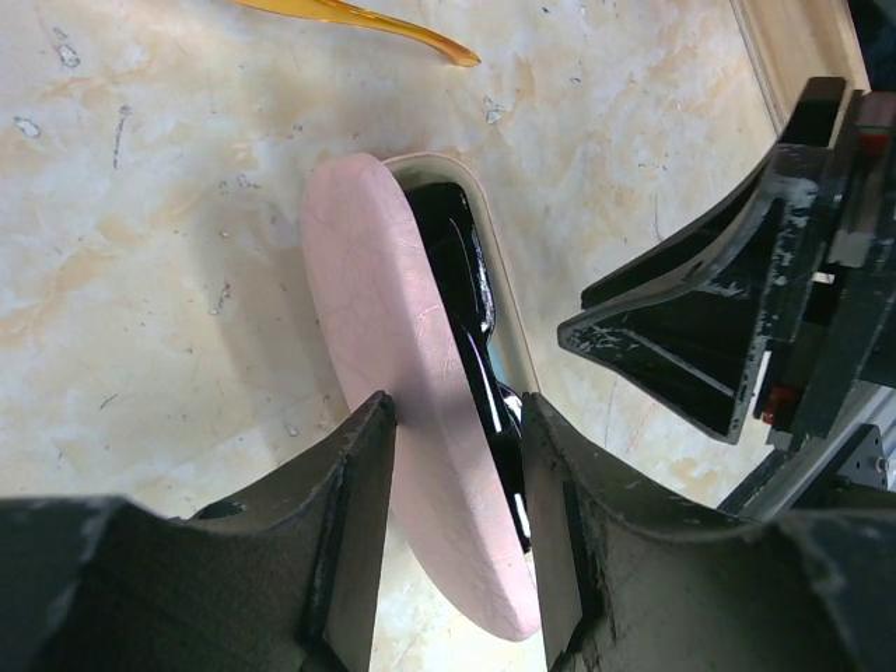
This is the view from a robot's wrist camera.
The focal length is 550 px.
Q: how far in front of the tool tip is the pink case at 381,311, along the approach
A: 16 millimeters ahead.
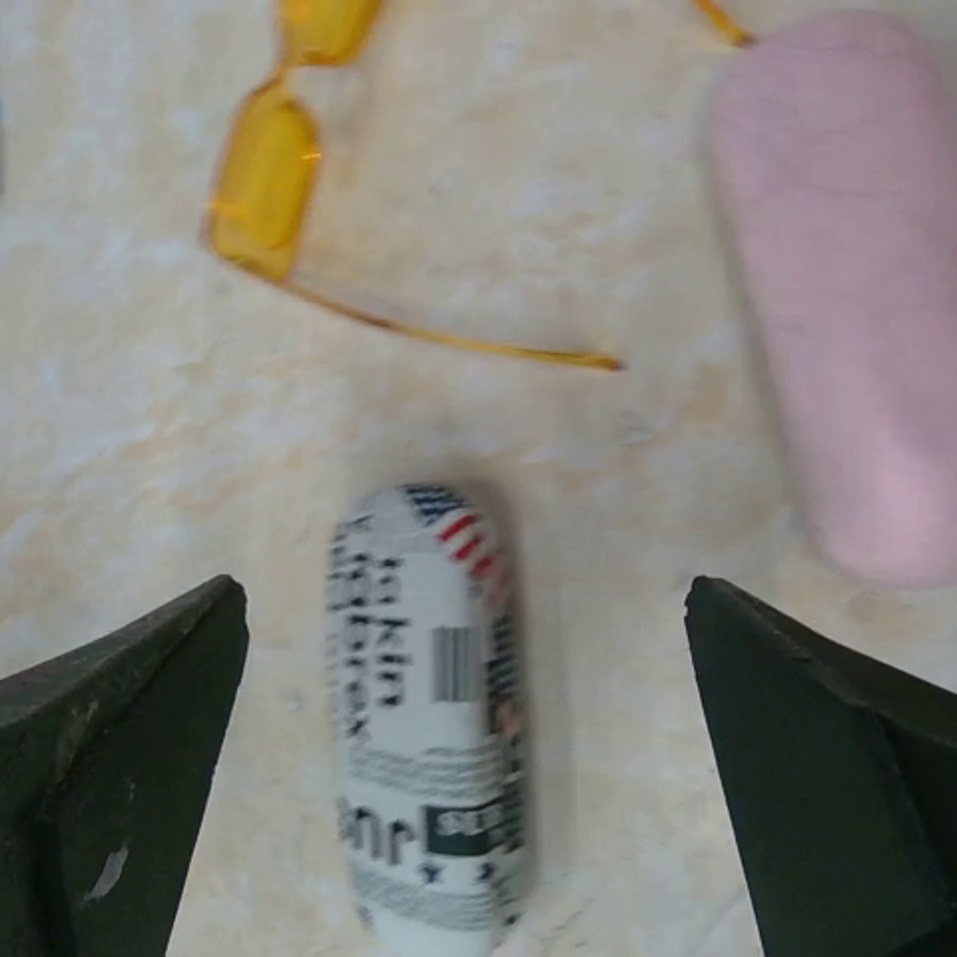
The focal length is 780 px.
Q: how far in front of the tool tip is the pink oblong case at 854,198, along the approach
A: 104 millimeters ahead.
